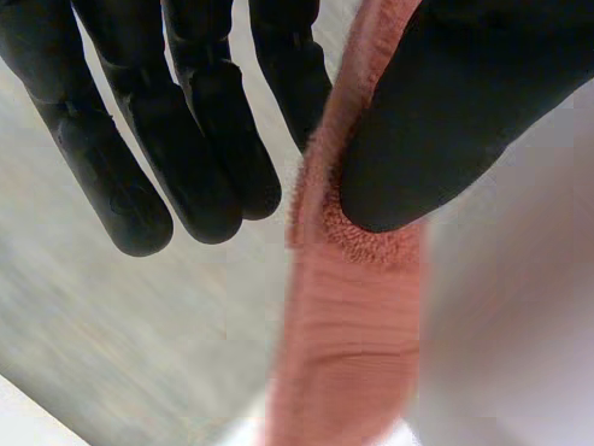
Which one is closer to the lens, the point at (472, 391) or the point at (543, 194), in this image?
The point at (472, 391).

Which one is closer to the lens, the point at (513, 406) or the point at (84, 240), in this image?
The point at (513, 406).

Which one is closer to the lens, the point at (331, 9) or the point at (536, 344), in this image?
The point at (536, 344).

